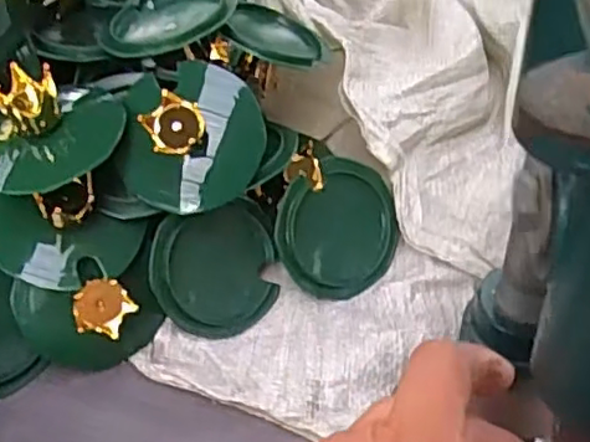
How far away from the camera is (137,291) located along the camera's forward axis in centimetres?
37.8

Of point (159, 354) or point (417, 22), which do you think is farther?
point (417, 22)

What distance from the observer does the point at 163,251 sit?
381 mm

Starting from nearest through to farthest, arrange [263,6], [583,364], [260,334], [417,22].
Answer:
[583,364] → [260,334] → [263,6] → [417,22]

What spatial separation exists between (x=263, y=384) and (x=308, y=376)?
0.075 ft

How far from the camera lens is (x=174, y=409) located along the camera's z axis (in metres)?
0.381

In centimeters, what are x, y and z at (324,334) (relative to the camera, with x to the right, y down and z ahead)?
(1.6, 6.0, 39.2)

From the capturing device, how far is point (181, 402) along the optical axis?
385mm

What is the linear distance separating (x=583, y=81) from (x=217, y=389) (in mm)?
265

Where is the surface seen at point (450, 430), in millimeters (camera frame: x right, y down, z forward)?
(47, 64, 227)

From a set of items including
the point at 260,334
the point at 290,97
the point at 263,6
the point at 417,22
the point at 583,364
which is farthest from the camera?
the point at 417,22

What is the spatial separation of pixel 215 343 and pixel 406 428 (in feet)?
0.612

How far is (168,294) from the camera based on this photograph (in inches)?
15.11

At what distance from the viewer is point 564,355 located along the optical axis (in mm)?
196

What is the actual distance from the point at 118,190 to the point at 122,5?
0.113 meters

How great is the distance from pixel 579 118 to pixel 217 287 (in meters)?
0.273

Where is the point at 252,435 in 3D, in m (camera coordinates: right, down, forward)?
(-0.020, 0.104, 0.361)

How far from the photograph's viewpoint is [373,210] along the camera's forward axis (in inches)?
16.63

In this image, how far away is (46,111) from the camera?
0.348 m

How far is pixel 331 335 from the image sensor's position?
1.281 feet

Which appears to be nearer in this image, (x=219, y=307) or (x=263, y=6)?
(x=219, y=307)

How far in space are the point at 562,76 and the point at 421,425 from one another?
119 mm

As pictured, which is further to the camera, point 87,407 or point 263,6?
point 263,6
